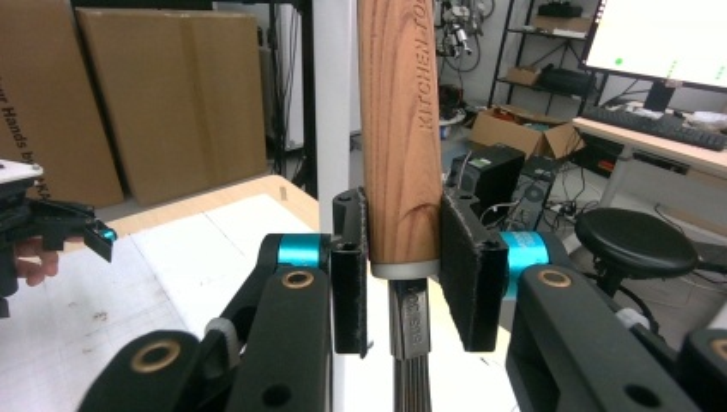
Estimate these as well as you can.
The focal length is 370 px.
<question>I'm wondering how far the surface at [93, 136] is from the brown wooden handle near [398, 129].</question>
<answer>2.06 m</answer>
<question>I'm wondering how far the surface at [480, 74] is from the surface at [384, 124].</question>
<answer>3.66 m</answer>
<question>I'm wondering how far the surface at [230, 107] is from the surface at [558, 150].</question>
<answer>2.04 m</answer>
